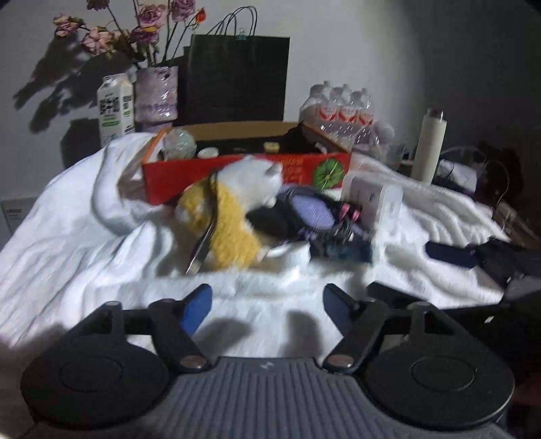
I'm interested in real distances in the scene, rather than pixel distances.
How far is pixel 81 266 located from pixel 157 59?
0.530 meters

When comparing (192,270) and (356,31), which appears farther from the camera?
(356,31)

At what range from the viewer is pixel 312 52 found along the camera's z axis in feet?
1.996

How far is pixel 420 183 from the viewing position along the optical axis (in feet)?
1.302

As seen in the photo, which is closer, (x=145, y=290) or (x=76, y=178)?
(x=145, y=290)

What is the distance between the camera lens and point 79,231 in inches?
11.19

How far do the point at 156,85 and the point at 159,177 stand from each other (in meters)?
0.349

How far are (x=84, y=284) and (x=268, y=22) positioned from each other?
751mm

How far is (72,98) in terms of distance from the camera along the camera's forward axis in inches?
22.01

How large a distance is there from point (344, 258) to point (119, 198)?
34.2cm

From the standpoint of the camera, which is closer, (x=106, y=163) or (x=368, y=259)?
(x=368, y=259)

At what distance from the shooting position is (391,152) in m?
0.493

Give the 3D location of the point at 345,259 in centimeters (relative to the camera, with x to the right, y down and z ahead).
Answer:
(7.9, 3.5, 25.3)

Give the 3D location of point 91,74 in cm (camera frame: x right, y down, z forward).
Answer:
(-55.8, -47.9, 53.6)

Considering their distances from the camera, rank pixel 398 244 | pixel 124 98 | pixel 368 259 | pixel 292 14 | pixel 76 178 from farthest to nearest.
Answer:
pixel 292 14
pixel 124 98
pixel 76 178
pixel 398 244
pixel 368 259

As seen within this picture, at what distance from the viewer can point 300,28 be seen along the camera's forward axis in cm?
56.4

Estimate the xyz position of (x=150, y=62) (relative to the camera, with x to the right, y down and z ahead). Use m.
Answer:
(-0.290, -0.401, 0.475)

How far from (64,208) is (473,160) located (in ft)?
3.857

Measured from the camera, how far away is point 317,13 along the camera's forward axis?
0.537 meters

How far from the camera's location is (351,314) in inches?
4.12

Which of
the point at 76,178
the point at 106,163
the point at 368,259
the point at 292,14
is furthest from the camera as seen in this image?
the point at 292,14

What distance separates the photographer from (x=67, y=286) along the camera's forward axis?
0.174 m

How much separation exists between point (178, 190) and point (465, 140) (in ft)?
3.640
